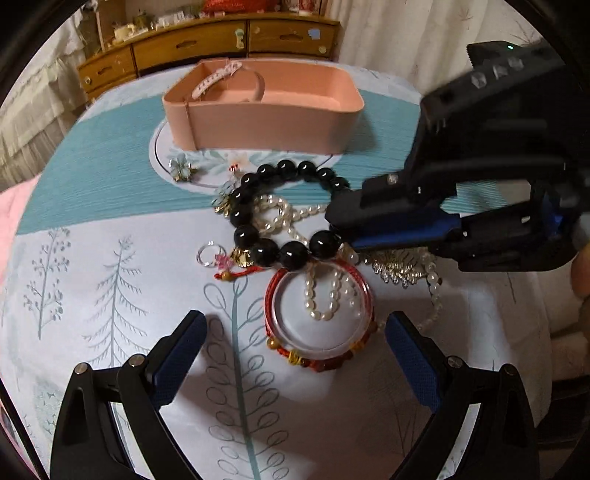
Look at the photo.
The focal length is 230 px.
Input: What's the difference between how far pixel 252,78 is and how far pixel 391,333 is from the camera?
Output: About 11.0 centimetres.
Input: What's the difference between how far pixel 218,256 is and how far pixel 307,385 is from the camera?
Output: About 2.8 centimetres.
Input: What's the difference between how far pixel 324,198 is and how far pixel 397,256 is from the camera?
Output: About 2.2 centimetres.
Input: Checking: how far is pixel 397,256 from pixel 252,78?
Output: About 25.4 centimetres.
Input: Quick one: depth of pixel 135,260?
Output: About 12.5 centimetres.
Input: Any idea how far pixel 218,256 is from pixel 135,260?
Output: About 6.1 centimetres.
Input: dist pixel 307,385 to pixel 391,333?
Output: About 5.2 centimetres.
